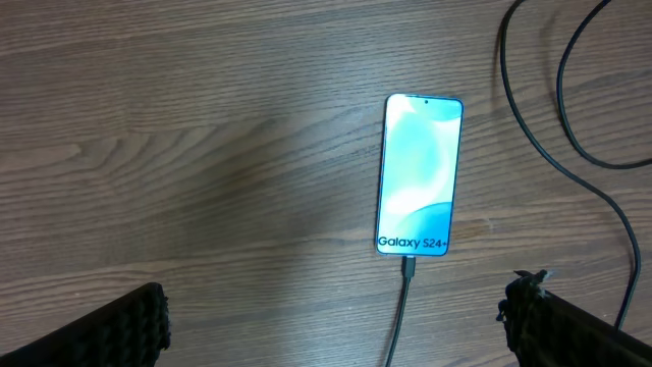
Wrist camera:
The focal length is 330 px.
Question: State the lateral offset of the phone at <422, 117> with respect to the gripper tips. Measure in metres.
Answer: Right 0.092 m.

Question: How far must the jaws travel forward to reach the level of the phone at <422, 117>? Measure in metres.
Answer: About 0.244 m.

